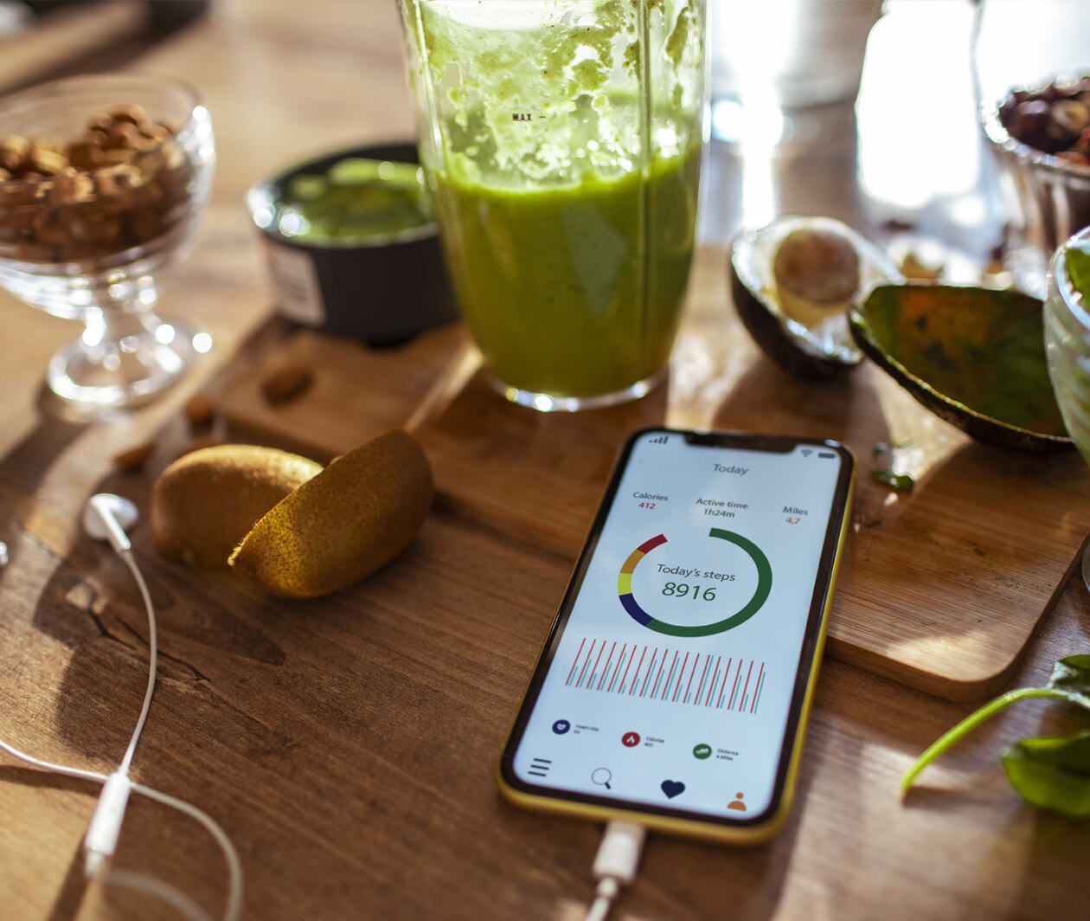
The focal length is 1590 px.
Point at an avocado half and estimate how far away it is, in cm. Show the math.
Location: (967, 359)
Edge pixels: (868, 296), (1072, 442)
Apparent size = sqrt((1072 - 868)^2 + (442 - 296)^2) = 251 px
Physical size: about 8.6 cm
Distance from the camera = focal length * physical size / apparent size = 1590 * 8.6 / 251 = 54.5 cm
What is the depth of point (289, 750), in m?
0.477
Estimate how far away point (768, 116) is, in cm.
80.2
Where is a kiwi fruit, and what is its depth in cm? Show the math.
Location: (340, 522)
Edge pixels: (251, 582), (427, 463)
Apparent size = sqrt((427 - 251)^2 + (582 - 463)^2) = 212 px
Physical size: about 6.8 cm
Distance from the camera = focal length * physical size / apparent size = 1590 * 6.8 / 212 = 51.0 cm
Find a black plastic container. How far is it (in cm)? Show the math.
Location: (355, 270)
Edge pixels: (246, 193), (440, 325)
Apparent size = sqrt((440 - 246)^2 + (325 - 193)^2) = 235 px
Physical size: about 9.5 cm
Distance from the camera = focal length * physical size / apparent size = 1590 * 9.5 / 235 = 64.3 cm
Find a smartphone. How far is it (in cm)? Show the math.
Location: (689, 639)
Edge pixels: (614, 815), (774, 435)
Apparent size = sqrt((774 - 614)^2 + (815 - 435)^2) = 412 px
Physical size: about 12.4 cm
Distance from the camera = focal length * physical size / apparent size = 1590 * 12.4 / 412 = 47.9 cm
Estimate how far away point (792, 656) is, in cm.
46.9
